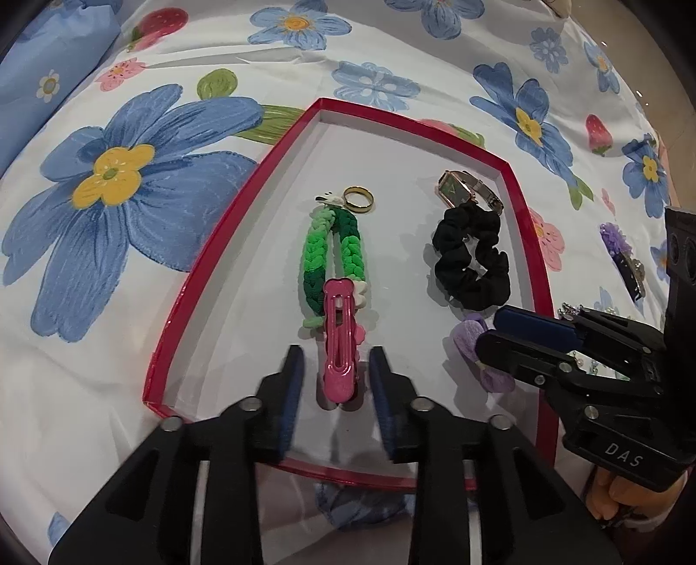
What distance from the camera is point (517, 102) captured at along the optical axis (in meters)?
0.325

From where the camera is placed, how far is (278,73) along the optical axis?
240 millimetres

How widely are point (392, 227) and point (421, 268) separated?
0.036 m

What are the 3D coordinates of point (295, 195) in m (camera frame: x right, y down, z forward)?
(-0.028, -0.062, 0.176)

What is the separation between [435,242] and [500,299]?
0.191ft

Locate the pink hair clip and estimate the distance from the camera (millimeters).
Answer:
(340, 343), 122 millimeters

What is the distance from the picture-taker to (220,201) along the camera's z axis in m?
0.155

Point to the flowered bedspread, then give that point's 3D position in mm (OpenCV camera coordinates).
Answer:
(131, 183), at (-158, -79, 151)

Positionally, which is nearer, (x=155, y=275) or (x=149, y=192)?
(x=155, y=275)

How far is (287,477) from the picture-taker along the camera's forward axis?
99 mm

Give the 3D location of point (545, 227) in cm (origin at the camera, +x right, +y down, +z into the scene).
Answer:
(22.9, -6.4, 22.1)

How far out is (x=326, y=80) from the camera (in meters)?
0.256

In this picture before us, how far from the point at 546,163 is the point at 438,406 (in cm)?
44.3

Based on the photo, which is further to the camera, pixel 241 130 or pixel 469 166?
pixel 469 166

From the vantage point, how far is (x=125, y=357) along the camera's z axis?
0.103 m

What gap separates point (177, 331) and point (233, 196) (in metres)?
0.095

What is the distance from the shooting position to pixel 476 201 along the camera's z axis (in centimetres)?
18.4

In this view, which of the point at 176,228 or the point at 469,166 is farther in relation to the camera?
the point at 469,166

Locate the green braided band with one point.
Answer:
(333, 257)

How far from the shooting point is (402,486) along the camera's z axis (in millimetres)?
85
